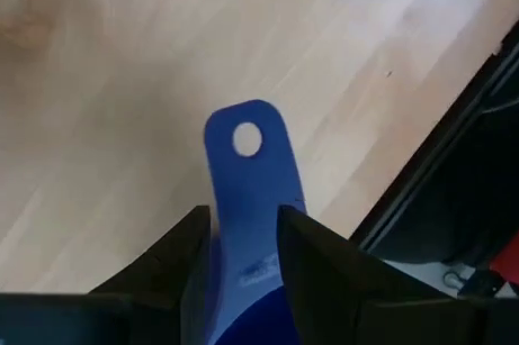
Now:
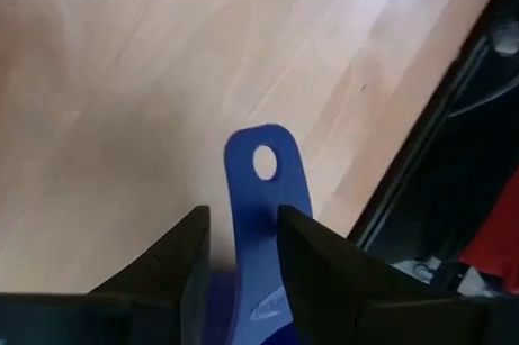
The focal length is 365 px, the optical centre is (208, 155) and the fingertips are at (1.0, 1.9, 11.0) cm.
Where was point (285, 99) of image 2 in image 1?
[307, 77]
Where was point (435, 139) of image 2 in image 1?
[464, 135]
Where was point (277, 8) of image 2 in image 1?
out of view
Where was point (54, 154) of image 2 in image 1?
[83, 114]
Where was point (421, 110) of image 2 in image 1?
[452, 103]
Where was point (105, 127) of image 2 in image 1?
[130, 92]
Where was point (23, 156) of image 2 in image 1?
[57, 113]
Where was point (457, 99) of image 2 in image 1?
[494, 95]
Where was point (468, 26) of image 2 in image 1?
[514, 17]
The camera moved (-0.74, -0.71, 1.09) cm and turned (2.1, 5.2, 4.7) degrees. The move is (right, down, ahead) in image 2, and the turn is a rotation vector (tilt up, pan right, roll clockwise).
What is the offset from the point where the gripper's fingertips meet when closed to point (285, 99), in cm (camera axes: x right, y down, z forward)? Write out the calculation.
Match in image 1: (307, 77)
Lens distortion: small
With the camera's turn undone = (307, 77) rotated by (-2.1, -5.2, -4.7) degrees = (266, 86)
Disparity in x = 266 − 285 = -19 px
Pixels from centre = 266 − 208 = 58 px
Depth = (focal length × move right − pixels from centre × move ahead) ÷ disparity = (365 × (-0.74) − 58 × 1.09) ÷ (-19) = (-270.1 − 63.22) ÷ (-19) = -333.32 ÷ (-19) = 17.5 cm
Right of the camera = (x − centre x) × depth ÷ focal length = (285 − 208) × 17.5 ÷ 365 = 3.7 cm
Down from the camera = (y − centre y) × depth ÷ focal length = (99 − 155) × 17.5 ÷ 365 = -2.7 cm
From the fingertips = (right, down, depth) − fingertips = (3.7, -2.7, 17.5) − (1.0, 1.9, 11.0) = (2.7, -4.6, 6.5) cm
Between the fingers? no
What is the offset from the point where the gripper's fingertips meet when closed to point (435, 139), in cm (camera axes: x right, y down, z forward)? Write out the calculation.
Match in image 1: (464, 135)
Lens distortion: small
With the camera's turn undone = (464, 135) rotated by (-2.1, -5.2, -4.7) degrees = (415, 131)
Disparity in x = 415 − 435 = -20 px
Pixels from centre = 415 − 208 = 207 px
Depth = (focal length × move right − pixels from centre × move ahead) ÷ disparity = (365 × (-0.74) − 207 × 1.09) ÷ (-20) = (-270.1 − 225.63) ÷ (-20) = -495.73 ÷ (-20) = 24.8 cm
Right of the camera ≈ 15.6 cm
Down from the camera ≈ -1.1 cm
From the fingertips = (right, down, depth) − fingertips = (15.6, -1.1, 24.8) − (1.0, 1.9, 11.0) = (14.6, -3.0, 13.8) cm
Between the fingers? no
